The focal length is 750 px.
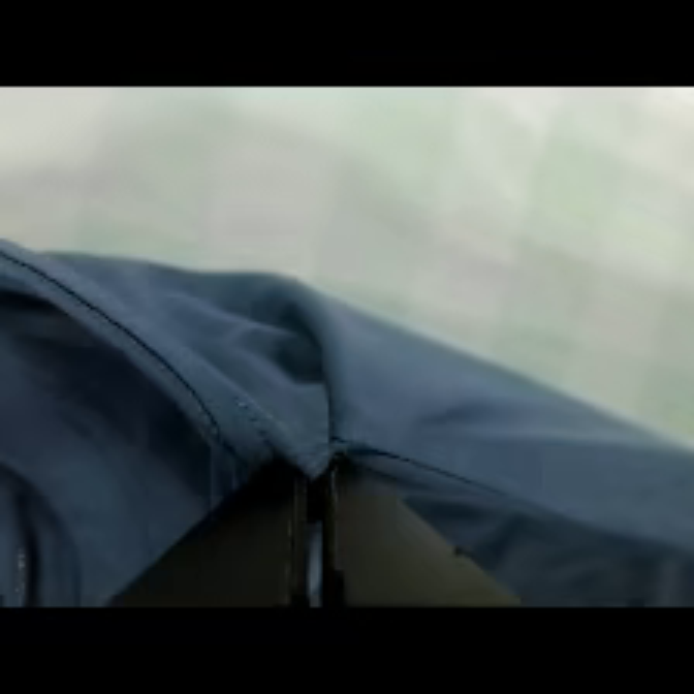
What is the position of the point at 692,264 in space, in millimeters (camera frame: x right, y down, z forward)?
(153, -39, 308)

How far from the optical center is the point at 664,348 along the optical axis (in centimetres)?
31.0

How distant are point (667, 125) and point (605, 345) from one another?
0.299ft

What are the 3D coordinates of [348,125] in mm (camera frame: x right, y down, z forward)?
(8, -79, 251)

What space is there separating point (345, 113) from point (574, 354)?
0.131 metres

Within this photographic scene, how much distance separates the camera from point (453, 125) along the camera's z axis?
26.4 cm

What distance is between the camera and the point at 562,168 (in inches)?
11.10

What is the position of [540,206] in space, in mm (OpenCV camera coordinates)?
(82, -58, 280)

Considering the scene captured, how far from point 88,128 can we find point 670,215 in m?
0.226

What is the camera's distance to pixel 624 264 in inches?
11.66

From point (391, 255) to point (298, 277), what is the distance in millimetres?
35

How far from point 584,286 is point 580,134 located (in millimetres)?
58

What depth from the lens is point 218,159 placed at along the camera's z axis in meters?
0.237

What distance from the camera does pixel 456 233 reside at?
269 millimetres

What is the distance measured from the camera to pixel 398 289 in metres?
0.263

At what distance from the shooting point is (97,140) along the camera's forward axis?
0.224m

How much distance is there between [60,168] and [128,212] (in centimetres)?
2.3

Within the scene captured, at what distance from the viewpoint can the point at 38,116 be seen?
0.217 m
